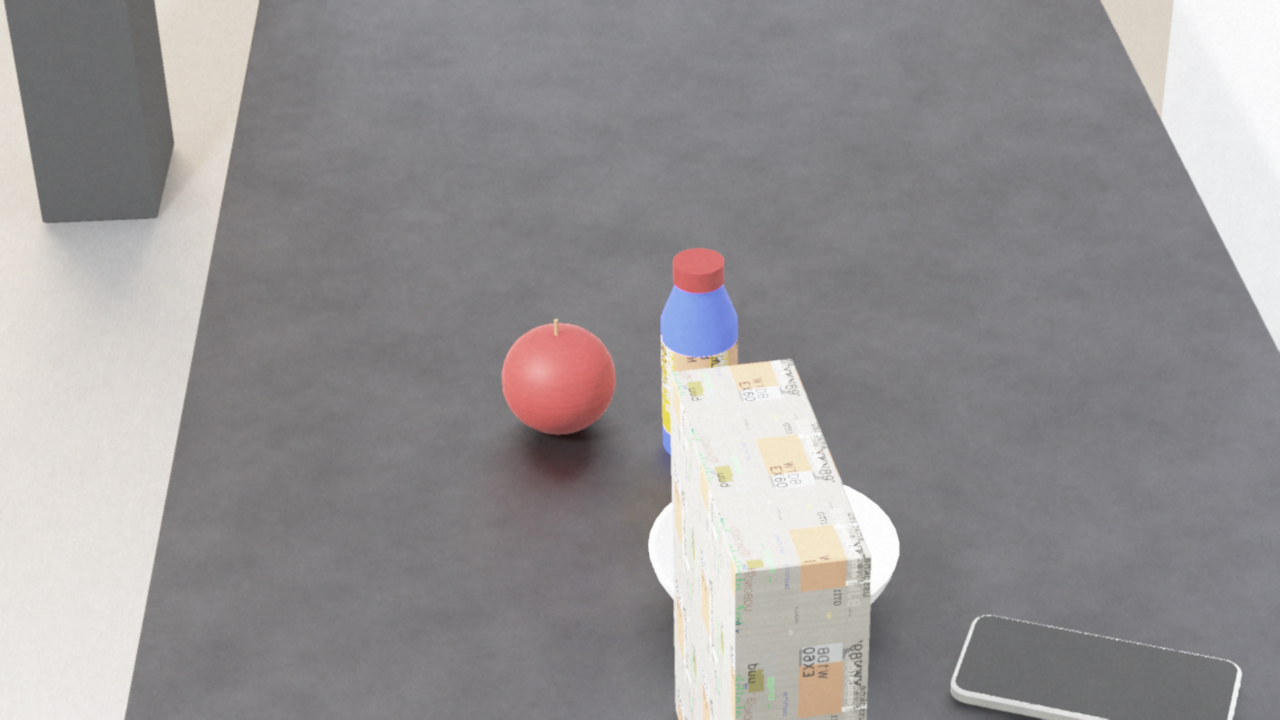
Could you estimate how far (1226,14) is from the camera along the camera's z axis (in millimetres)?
2150

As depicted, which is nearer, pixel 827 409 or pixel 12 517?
pixel 827 409

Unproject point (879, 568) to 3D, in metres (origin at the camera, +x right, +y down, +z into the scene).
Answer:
(0.133, 0.115, 1.358)

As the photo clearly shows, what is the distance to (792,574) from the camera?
3.449 ft

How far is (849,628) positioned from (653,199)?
73.3 cm

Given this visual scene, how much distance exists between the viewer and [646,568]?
1397 mm

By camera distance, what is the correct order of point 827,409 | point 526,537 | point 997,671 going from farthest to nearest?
point 827,409 → point 526,537 → point 997,671

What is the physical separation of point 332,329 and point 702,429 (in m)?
0.541

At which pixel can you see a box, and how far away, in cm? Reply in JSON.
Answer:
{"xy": [763, 554], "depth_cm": 105.5}

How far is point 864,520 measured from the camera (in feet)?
4.545

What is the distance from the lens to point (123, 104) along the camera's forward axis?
9.728ft

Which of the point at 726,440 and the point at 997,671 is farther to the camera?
the point at 997,671

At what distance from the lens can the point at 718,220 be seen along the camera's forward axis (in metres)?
1.735

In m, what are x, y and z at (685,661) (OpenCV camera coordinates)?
(0.023, 0.152, 1.235)

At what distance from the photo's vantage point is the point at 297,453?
1.502 metres

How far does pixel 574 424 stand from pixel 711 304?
0.122 m

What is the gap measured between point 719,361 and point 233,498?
301 mm

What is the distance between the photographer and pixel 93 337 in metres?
2.822
